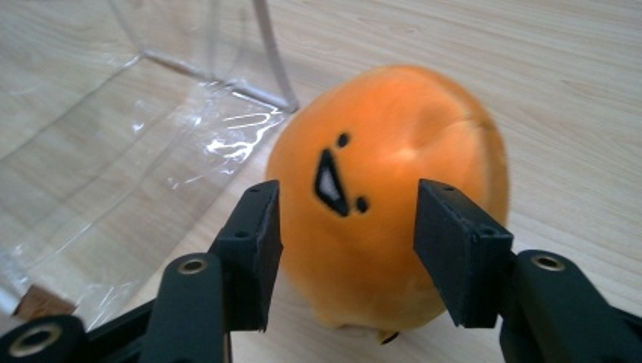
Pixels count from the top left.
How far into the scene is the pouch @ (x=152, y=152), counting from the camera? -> About 28.7 centimetres
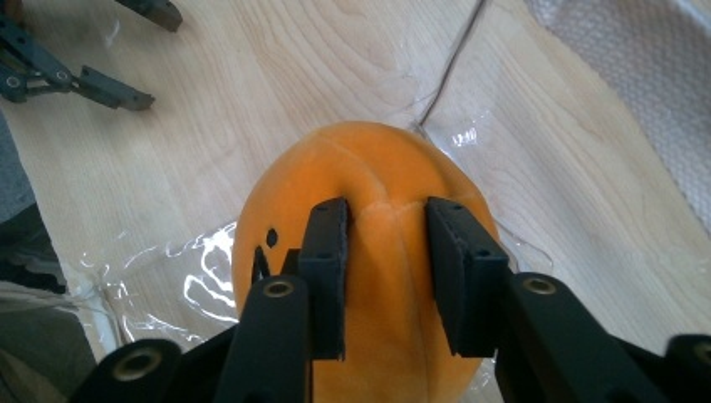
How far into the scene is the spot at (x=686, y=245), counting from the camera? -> About 23.1 centimetres
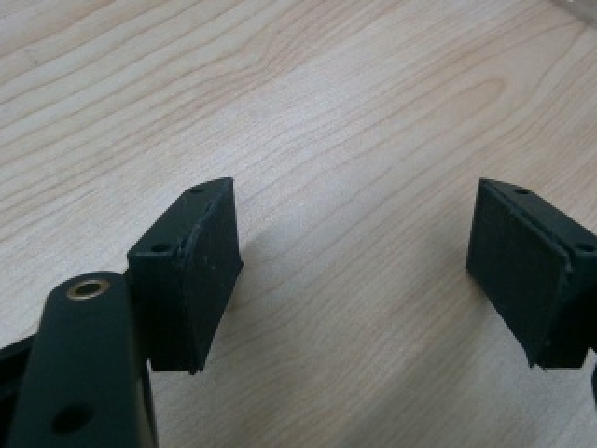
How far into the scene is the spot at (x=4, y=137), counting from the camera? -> About 12.8 centimetres
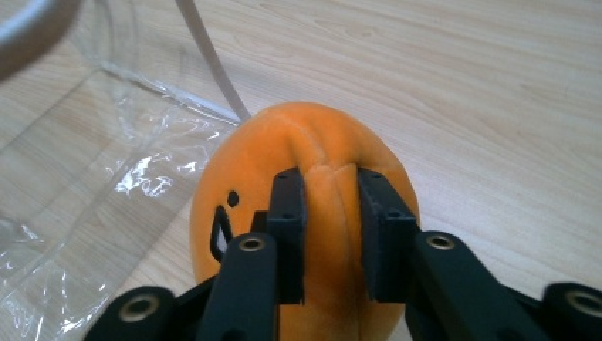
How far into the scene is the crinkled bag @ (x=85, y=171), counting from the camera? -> About 27.3 centimetres
